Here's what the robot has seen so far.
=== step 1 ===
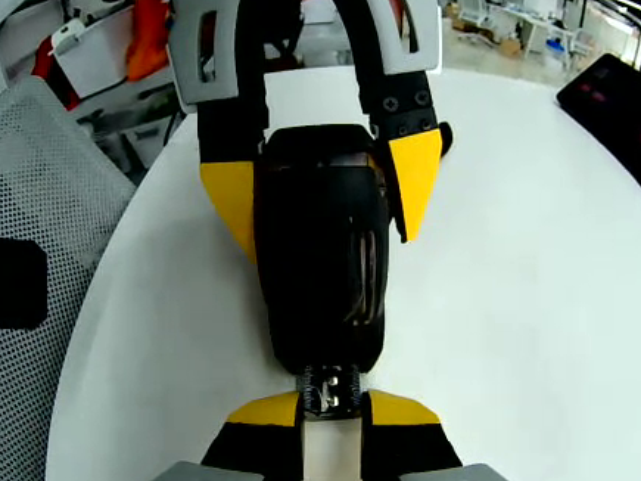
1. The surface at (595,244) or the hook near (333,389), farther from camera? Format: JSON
{"result": "surface at (595,244)"}
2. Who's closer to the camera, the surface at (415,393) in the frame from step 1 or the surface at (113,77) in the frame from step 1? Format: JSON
{"result": "surface at (415,393) in the frame from step 1"}
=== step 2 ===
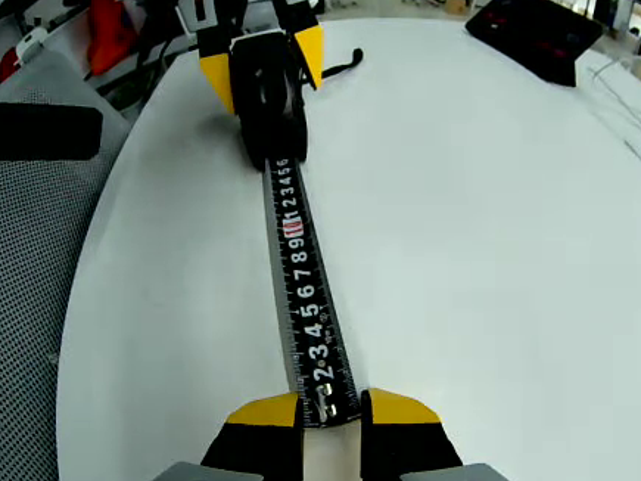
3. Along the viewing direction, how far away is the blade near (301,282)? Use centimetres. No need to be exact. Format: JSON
{"result_cm": 15}
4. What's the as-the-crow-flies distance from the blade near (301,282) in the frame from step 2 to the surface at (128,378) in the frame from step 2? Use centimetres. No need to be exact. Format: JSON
{"result_cm": 11}
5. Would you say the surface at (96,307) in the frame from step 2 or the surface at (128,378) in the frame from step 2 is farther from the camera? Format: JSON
{"result": "surface at (96,307) in the frame from step 2"}
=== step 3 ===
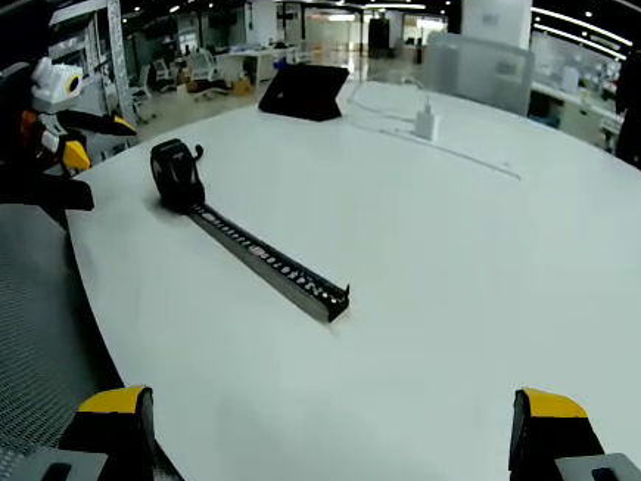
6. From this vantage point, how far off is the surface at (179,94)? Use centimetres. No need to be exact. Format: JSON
{"result_cm": 387}
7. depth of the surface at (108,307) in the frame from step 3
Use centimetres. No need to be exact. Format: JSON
{"result_cm": 24}
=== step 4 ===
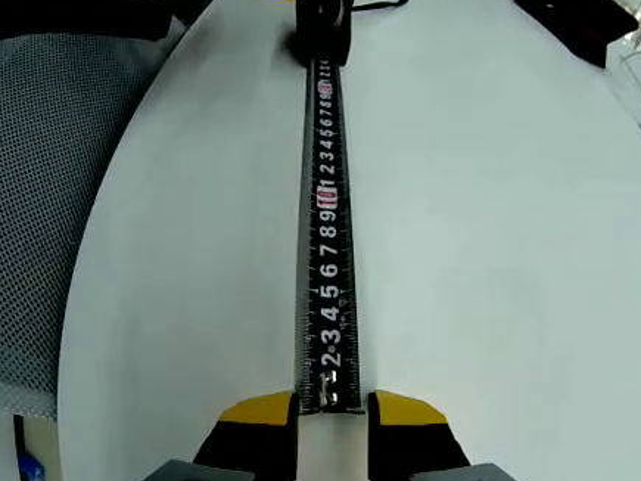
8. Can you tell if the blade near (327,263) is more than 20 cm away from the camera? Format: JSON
{"result": false}
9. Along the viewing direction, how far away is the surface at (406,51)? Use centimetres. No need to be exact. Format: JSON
{"result_cm": 24}
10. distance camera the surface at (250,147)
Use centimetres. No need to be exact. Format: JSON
{"result_cm": 19}
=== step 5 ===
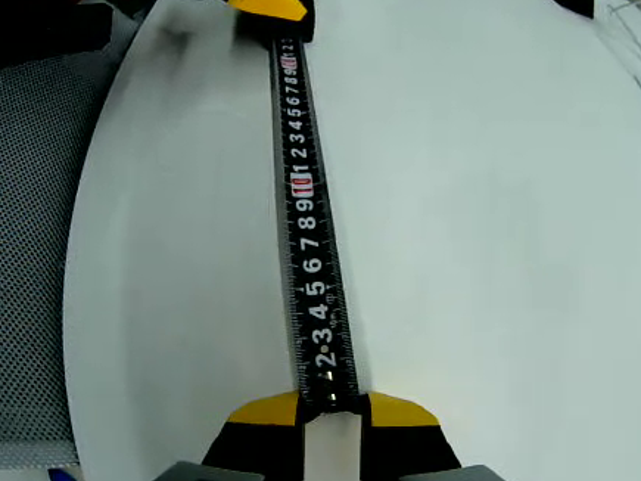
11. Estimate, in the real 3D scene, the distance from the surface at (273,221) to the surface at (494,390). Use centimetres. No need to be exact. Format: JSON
{"result_cm": 14}
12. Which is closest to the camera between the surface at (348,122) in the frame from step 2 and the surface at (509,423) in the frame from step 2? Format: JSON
{"result": "surface at (509,423) in the frame from step 2"}
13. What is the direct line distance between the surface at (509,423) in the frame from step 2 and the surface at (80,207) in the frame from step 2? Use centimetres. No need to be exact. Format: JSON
{"result_cm": 36}
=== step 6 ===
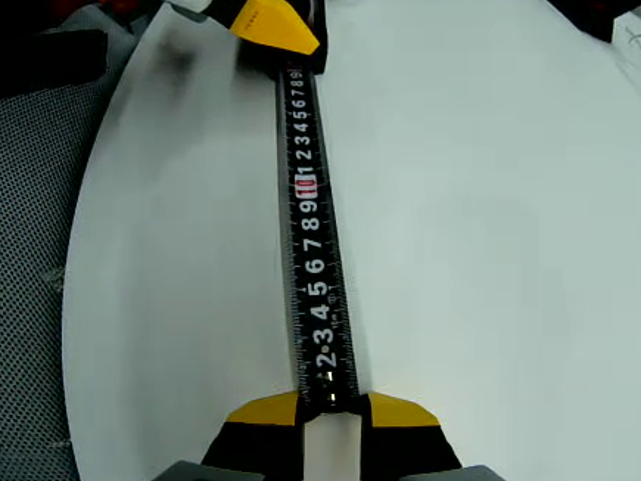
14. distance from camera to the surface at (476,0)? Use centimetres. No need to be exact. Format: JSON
{"result_cm": 24}
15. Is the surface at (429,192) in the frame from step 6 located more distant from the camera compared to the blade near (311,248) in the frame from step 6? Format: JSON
{"result": true}
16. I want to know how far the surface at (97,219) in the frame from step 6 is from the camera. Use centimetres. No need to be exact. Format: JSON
{"result_cm": 17}
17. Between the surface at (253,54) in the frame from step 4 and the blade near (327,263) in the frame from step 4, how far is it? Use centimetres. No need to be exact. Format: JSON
{"result_cm": 22}
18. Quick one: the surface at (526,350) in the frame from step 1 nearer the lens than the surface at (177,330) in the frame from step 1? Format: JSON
{"result": true}
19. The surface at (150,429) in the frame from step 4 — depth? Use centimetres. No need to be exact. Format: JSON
{"result_cm": 12}
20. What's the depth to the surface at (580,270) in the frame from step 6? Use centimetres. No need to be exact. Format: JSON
{"result_cm": 14}
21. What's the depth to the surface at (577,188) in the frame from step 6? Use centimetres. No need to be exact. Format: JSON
{"result_cm": 15}
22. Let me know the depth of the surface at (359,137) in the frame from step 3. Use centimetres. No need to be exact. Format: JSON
{"result_cm": 56}
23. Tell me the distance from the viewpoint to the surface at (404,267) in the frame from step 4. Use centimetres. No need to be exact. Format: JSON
{"result_cm": 15}
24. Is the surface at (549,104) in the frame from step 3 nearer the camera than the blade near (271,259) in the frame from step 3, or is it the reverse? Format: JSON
{"result": "blade near (271,259) in the frame from step 3"}
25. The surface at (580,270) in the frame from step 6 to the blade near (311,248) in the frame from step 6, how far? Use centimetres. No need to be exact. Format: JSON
{"result_cm": 16}
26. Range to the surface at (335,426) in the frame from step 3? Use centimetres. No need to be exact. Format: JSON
{"result_cm": 17}
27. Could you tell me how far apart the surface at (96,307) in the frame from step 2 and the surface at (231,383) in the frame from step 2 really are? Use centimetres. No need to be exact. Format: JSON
{"result_cm": 11}
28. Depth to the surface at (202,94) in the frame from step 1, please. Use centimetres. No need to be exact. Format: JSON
{"result_cm": 10}
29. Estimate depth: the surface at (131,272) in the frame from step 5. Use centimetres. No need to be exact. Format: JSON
{"result_cm": 15}
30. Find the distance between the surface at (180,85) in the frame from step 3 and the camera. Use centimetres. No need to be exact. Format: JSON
{"result_cm": 393}
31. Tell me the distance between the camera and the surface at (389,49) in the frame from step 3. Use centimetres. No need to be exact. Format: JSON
{"result_cm": 466}
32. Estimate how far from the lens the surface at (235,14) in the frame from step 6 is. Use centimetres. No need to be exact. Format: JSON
{"result_cm": 14}
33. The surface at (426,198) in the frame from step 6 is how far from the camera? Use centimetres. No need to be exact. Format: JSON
{"result_cm": 16}
